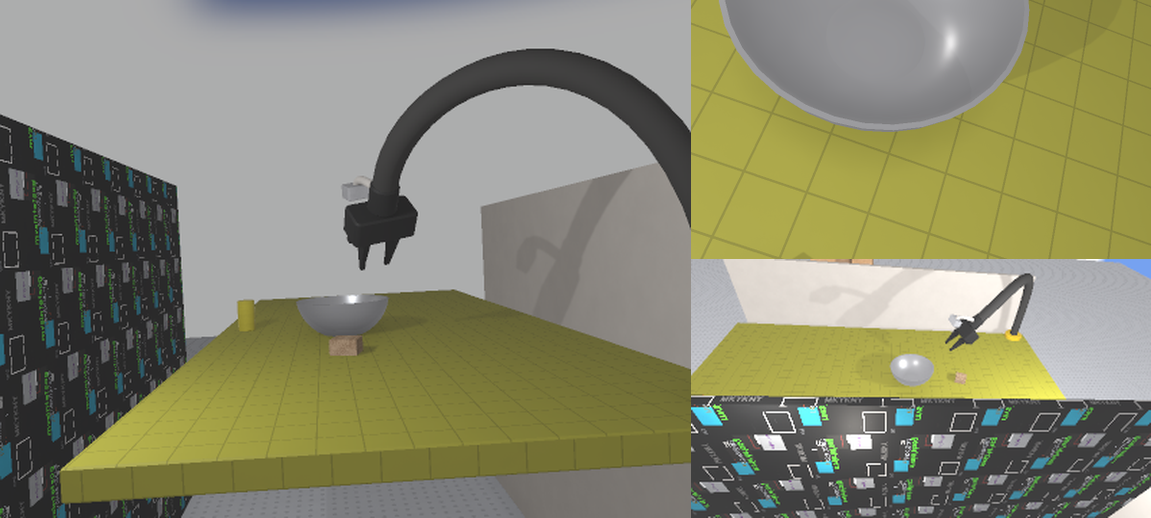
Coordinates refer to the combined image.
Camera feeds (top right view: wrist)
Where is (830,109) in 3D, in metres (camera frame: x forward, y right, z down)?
(0.223, -0.054, -0.012)

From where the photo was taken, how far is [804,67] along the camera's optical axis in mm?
245

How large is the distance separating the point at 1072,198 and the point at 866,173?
5.70 inches

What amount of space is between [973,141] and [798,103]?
129 millimetres

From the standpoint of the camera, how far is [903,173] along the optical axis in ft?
0.823

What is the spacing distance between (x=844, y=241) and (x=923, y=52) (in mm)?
142

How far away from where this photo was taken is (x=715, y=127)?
0.237m

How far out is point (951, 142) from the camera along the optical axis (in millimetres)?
263

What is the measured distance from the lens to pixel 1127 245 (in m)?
0.265

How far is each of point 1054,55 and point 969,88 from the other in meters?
0.106

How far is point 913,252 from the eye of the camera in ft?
0.779

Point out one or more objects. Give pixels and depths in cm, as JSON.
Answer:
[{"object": "bowl", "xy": [876, 28], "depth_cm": 27.5}]

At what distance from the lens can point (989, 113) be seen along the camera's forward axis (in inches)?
10.84

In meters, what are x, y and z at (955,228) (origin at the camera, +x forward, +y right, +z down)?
(0.247, 0.022, 0.064)

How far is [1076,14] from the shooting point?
0.318m
